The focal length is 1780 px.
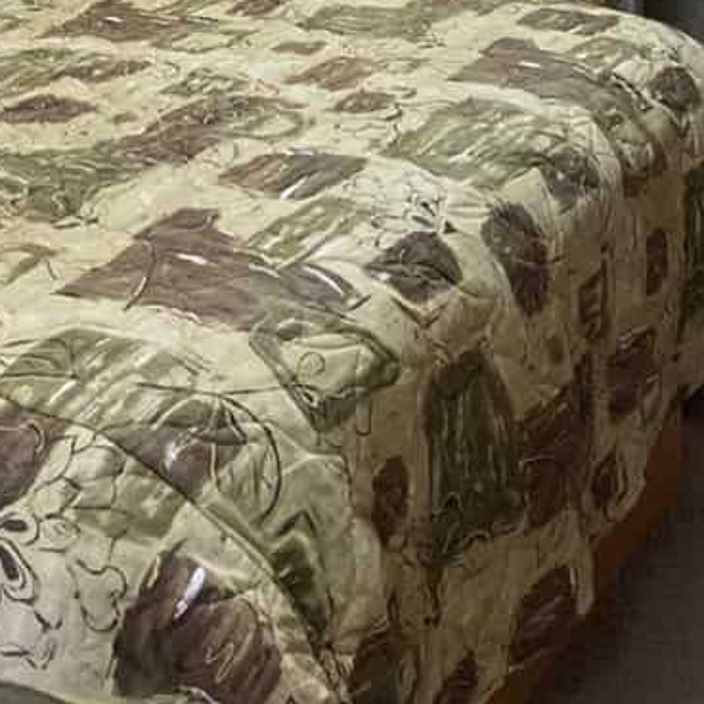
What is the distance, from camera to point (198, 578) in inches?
65.7

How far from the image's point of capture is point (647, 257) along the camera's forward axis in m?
2.61

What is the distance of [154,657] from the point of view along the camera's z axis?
1.66m

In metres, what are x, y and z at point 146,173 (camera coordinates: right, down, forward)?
(-0.27, -0.24, 2.38)

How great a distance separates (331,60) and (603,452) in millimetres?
804

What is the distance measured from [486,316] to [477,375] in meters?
0.08

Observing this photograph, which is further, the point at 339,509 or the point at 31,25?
the point at 31,25

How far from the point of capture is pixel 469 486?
82.3 inches

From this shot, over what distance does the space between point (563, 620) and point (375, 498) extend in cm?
55

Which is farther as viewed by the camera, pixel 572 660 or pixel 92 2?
pixel 92 2

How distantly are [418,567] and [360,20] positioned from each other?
53.7 inches

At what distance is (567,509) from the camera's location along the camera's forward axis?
235 cm

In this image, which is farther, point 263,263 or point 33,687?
point 263,263

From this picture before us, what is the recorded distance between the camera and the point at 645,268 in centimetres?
260

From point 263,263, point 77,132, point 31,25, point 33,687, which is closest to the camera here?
point 33,687

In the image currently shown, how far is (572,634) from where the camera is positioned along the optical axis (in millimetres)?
2785

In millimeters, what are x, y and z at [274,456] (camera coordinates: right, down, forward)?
(-75, 101, 1771)

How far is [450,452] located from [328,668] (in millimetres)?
387

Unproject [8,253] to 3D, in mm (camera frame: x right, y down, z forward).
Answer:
(-404, -118, 2121)

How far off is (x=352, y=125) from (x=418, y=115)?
0.10 meters

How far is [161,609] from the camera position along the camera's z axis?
1.66m

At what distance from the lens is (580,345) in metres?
2.38

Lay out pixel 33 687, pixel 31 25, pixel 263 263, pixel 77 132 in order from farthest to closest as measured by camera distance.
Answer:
pixel 31 25, pixel 77 132, pixel 263 263, pixel 33 687
